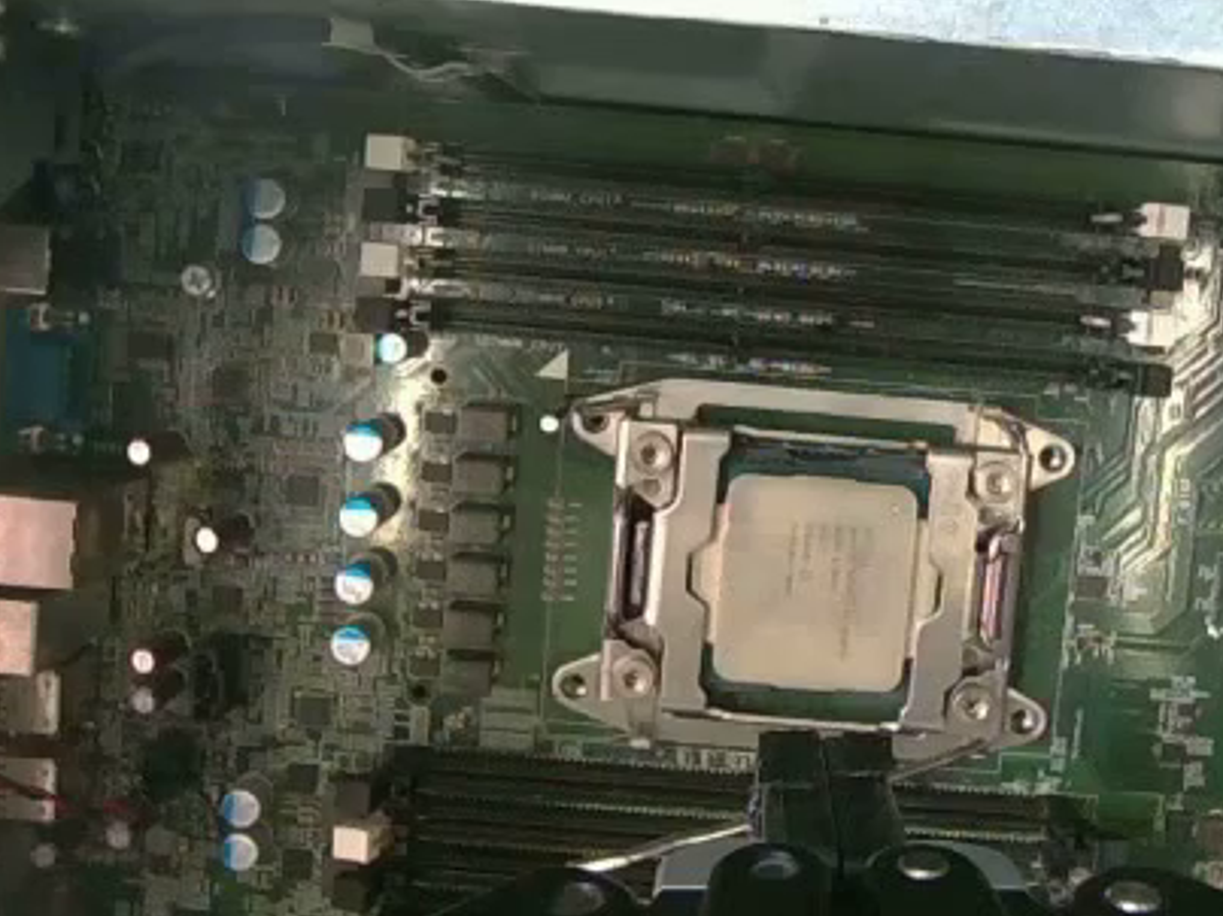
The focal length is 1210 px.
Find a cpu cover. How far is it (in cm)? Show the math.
Position in the image: (817, 435)
Edge pixels: (611, 556), (1019, 593)
Apparent size = sqrt((1019 - 611)^2 + (593 - 556)^2) = 410 px
True size: about 8.3 cm
Distance from the camera = focal length * true size / apparent size = 1210 * 8.3 / 410 = 24.5 cm
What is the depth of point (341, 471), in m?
0.246
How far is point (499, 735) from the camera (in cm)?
25.1
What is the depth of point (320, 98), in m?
0.241
